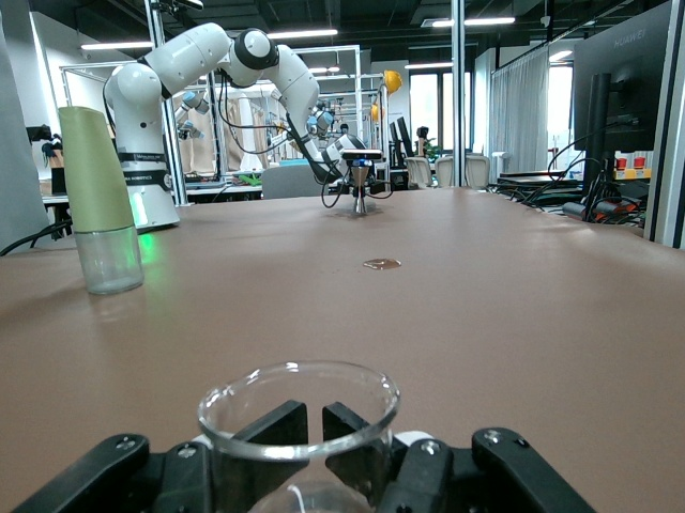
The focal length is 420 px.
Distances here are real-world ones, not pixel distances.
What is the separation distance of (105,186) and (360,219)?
0.62 metres

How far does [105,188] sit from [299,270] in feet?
0.90

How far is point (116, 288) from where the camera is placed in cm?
54.2

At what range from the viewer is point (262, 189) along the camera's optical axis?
2744 mm

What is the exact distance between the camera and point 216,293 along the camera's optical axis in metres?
0.52

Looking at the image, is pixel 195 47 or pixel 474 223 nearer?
pixel 474 223

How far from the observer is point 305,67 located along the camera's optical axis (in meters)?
1.15

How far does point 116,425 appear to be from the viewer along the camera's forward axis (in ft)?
0.86

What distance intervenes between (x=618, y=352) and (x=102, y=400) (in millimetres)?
386

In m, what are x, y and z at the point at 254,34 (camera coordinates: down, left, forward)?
(-0.564, 0.229, 1.036)

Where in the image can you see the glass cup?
(298,412)

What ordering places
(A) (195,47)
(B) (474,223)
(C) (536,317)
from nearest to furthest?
(C) (536,317) < (B) (474,223) < (A) (195,47)

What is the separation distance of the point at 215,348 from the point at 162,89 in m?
0.89

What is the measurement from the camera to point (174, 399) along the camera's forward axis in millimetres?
289

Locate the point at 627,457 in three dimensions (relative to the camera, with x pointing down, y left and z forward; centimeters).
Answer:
(10.3, -14.5, 21.1)

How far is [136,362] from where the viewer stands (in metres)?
0.35

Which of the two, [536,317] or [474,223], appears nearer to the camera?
[536,317]

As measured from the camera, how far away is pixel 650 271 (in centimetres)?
49.0
